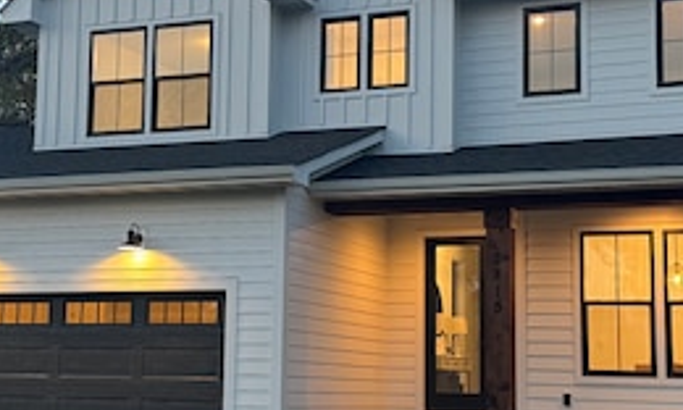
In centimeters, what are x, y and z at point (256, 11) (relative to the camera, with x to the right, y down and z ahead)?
(-99, -224, 1416)

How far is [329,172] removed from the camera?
1277 centimetres

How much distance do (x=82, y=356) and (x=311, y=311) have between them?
2.62 meters

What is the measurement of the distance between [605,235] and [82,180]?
5.49 meters

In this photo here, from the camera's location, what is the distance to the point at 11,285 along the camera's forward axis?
13.4 m

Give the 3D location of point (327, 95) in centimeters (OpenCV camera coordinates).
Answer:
(-17, -127, 1424)

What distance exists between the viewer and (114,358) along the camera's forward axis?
13008 millimetres

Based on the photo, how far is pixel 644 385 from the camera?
12.5 metres

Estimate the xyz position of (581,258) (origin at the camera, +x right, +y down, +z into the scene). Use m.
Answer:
(2.49, 0.56, 12.93)

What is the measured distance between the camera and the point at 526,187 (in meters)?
11.9

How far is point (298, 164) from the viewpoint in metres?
12.1

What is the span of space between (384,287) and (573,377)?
95.6 inches

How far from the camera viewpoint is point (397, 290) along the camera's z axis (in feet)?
46.2

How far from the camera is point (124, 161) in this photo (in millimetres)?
13536

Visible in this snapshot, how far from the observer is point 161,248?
12.8 metres

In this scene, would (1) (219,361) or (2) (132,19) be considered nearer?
(1) (219,361)

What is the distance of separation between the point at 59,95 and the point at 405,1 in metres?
4.44

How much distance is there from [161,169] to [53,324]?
7.39 ft

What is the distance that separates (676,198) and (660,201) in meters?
0.15
